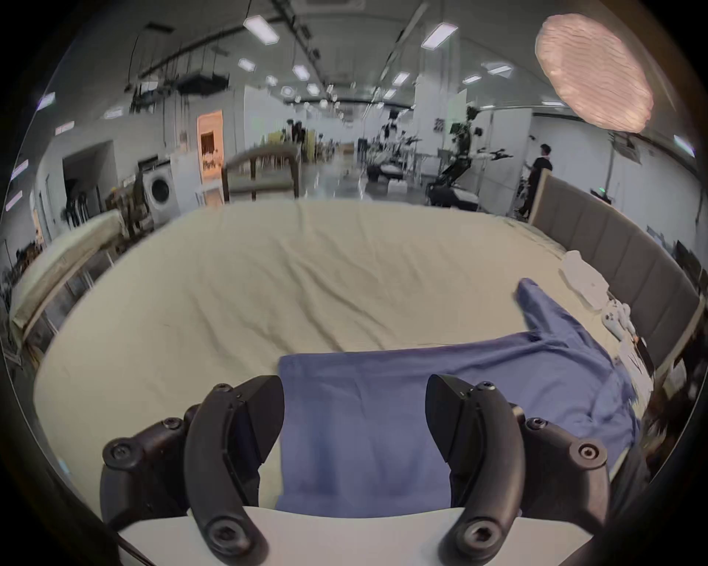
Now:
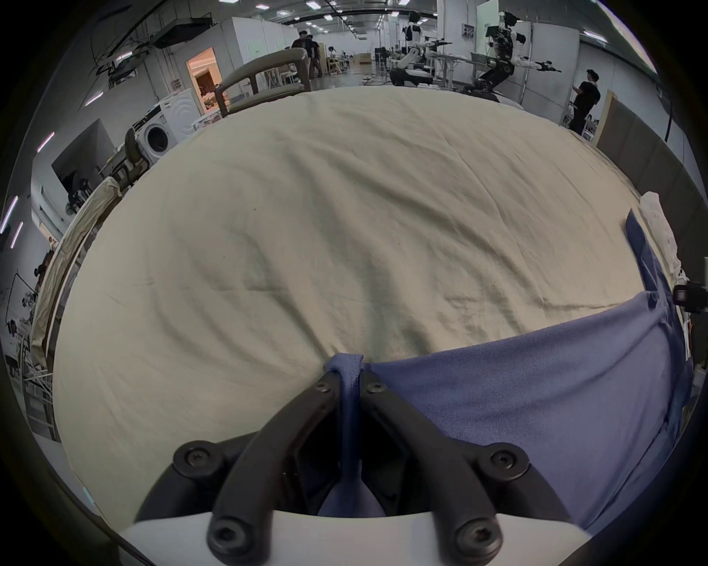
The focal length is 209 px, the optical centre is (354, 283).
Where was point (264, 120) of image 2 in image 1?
[266, 224]
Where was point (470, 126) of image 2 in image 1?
[400, 245]
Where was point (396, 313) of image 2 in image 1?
[331, 344]
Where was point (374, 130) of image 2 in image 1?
[336, 253]
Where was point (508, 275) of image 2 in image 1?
[385, 332]
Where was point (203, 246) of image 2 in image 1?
[241, 309]
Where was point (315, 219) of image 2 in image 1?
[301, 306]
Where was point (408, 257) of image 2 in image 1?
[339, 324]
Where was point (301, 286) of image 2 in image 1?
[295, 333]
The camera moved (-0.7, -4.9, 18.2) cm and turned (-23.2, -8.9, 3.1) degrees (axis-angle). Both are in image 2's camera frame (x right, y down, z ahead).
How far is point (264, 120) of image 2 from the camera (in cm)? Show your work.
Same point in image 1: (266, 224)
Lens distortion: too large to triangulate
Depth by eye ≈ 33.7 cm
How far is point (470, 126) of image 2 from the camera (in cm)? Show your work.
Same point in image 1: (400, 245)
Lens distortion: too large to triangulate
Depth by eye ≈ 24.5 cm
